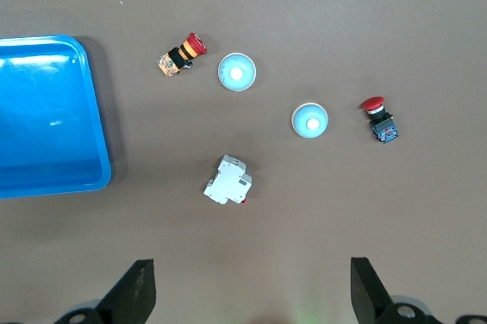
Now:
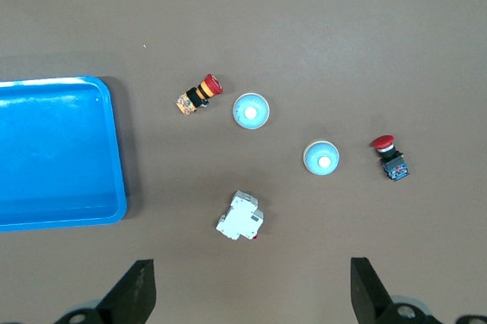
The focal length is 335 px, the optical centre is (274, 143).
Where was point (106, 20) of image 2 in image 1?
out of view
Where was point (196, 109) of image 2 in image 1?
[179, 70]
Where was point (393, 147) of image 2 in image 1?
[383, 109]
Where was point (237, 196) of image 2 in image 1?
[224, 160]
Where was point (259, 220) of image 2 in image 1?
[247, 184]
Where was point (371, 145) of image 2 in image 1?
[360, 107]
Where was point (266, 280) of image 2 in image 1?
[256, 243]
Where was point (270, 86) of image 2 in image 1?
[256, 46]
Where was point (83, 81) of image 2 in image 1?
[56, 41]
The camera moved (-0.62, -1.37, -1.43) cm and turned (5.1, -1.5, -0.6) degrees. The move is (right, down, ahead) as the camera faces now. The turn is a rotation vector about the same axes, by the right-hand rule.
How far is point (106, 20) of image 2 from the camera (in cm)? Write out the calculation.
Match in image 1: out of view, so can't triangulate
Depth: about 56.7 cm
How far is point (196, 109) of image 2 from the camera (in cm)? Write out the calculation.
Match in image 1: (179, 70)
Lens distortion: small
Corrected for the turn = (179, 70) rotated by (-5.1, 1.5, 0.6) degrees = (190, 100)
Shift in y = 100 - 109 = -9 px, too small to triangulate
Depth: about 57.1 cm
